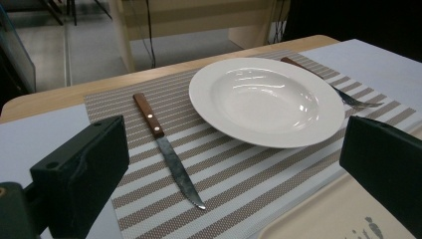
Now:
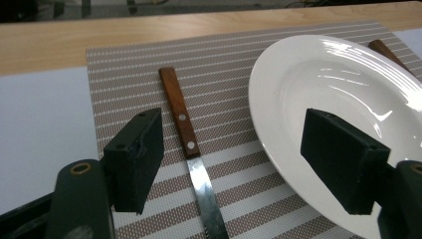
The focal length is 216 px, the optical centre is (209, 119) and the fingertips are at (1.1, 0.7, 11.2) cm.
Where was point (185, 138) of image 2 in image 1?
[153, 126]
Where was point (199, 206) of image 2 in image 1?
[166, 162]
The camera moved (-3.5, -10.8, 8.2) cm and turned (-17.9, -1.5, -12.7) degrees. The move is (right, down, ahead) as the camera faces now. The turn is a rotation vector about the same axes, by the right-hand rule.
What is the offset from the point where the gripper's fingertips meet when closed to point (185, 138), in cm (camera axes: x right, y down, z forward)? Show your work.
Match in image 1: (153, 126)
Lens distortion: small
Without the rotation = (153, 126) rotated by (17.9, 1.5, 12.7) degrees = (164, 45)
Disparity in y = 45 - 138 = -93 px
Pixels from centre = 45 - 119 = -74 px
Depth = (focal length * move down - pixels from centre * move ahead) / disparity = (216 * (-10.8) - (-74) * 8.2) / (-93) = (-2332.8 - (-606.8)) / (-93) = -1726 / (-93) = 18.6 cm
Right of the camera = (x - centre x) * depth / focal length = (185 - 209) * 18.6 / 216 = -2.1 cm
Down from the camera = (y - centre y) * depth / focal length = (138 - 119) * 18.6 / 216 = 1.6 cm
Offset = (right, down, depth) - fingertips = (-2.1, 1.6, 18.6) - (1.1, 0.7, 11.2) = (-3.2, 0.9, 7.4) cm
Between the fingers? no
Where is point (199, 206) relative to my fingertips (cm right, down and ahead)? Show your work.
Match in image 1: (166, 162)
Lens distortion: small
Without the rotation = (166, 162) rotated by (17.9, 1.5, 12.7) degrees = (171, 85)
Disparity in y = 85 - 206 = -121 px
Pixels from centre = 85 - 119 = -34 px
Depth = (focal length * move down - pixels from centre * move ahead) / disparity = (216 * (-10.8) - (-34) * 8.2) / (-121) = (-2332.8 - (-278.8)) / (-121) = -2054 / (-121) = 17.0 cm
Right of the camera = (x - centre x) * depth / focal length = (199 - 209) * 17.0 / 216 = -0.8 cm
Down from the camera = (y - centre y) * depth / focal length = (206 - 119) * 17.0 / 216 = 6.8 cm
Offset = (right, down, depth) - fingertips = (-0.8, 6.8, 17.0) - (1.1, 0.7, 11.2) = (-1.9, 6.1, 5.8) cm
Between the fingers? no
